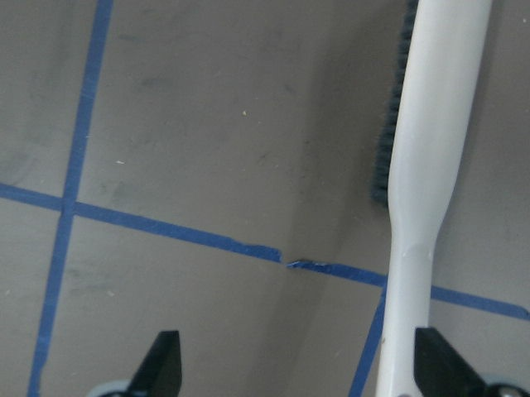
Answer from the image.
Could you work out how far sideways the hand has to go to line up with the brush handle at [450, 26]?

3.4 in to the right

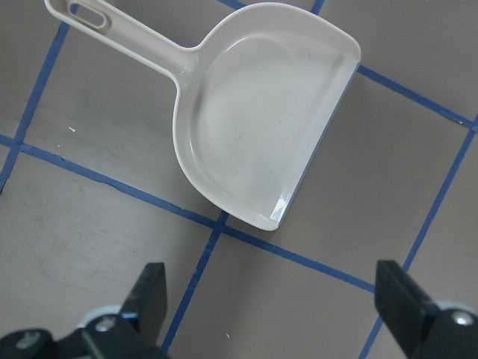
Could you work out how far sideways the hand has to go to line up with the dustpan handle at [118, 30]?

5.0 in to the left

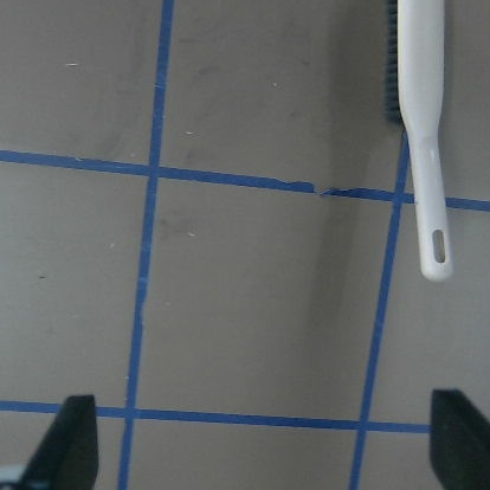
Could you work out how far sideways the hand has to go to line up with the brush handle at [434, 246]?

6.7 in to the right

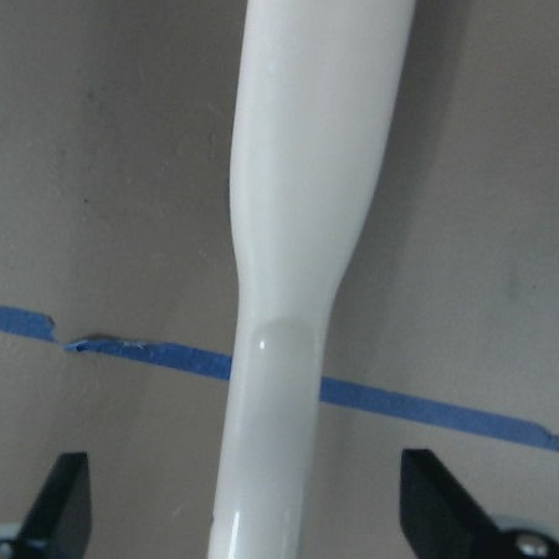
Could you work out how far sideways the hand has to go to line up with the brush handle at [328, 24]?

0.7 in to the right

